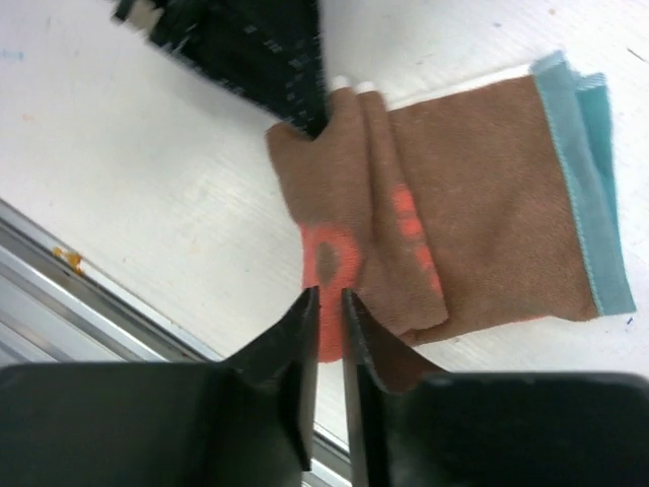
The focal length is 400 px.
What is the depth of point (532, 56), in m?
0.206
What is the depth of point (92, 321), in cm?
25.8
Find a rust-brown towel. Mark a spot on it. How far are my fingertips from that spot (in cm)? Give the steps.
Where the fingertips would meet: pixel (328, 298), depth: about 14.9 cm
Rust-brown towel: pixel (460, 208), depth: about 20.5 cm
Forward = object depth - fingertip depth = 20.5 - 14.9 = 5.6 cm
Right of the fingertips: about 6.7 cm
Down from the fingertips: about -3.9 cm
Distance = sqrt(forward^2 + right^2 + down^2) = sqrt(5.6^2 + 6.7^2 + (-3.9)^2) = 9.6 cm
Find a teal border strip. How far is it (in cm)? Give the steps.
Location: (578, 114)
Opposite edges: (561, 51), (632, 311)
Size in pixels = sqrt((632 - 561)^2 + (311 - 51)^2) = 270 px
True size: about 13.3 cm
Distance = focal length * true size / size in pixels = 400 * 13.3 / 270 = 19.7 cm
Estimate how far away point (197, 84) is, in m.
0.229
